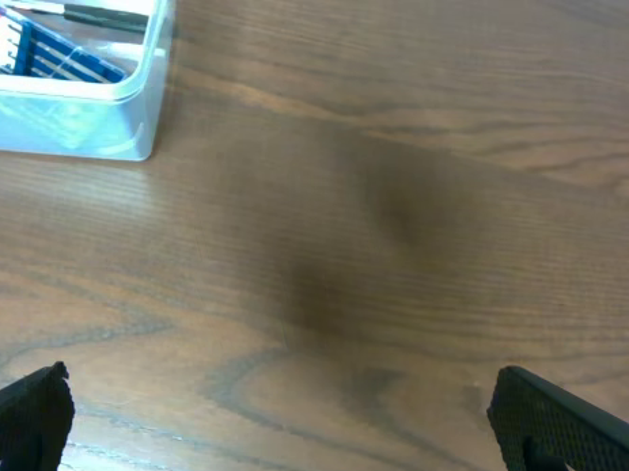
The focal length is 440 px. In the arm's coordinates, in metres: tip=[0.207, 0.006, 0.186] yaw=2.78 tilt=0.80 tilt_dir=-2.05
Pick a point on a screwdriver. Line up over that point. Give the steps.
Screwdriver: at (113, 19)
Going straight down, the gripper lands at: (241, 407)
Error right in the image ≈ -0.116 m
Error up in the image ≈ 0.294 m
Image right, in the arm's axes = (cos(yaw), sin(yaw)) = (cos(2.78), sin(2.78)) = (-0.935, 0.354)
Image up, in the arm's axes = (-sin(yaw), cos(yaw)) = (-0.354, -0.935)
Move = error right × image right + error up × image up = -0.116 × (-0.935, 0.354) + 0.294 × (-0.354, -0.935) = (0.004, -0.316) m
New position = tip + move = (0.207, 0.006) + (0.004, -0.316) = (0.211, -0.310) m
Distance to move = √(0.004² + (-0.316)²) = 0.316 m
Already lined up (within 0.02 m)? 0.316 ≥ 0.02, so no
